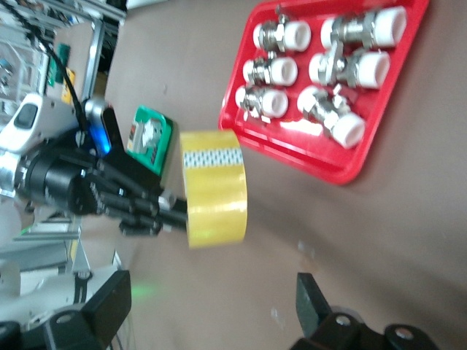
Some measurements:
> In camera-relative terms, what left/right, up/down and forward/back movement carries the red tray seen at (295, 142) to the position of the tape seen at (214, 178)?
Left: 11.9 cm, down: 5.8 cm and back: 20.8 cm.
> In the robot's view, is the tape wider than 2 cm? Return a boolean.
True
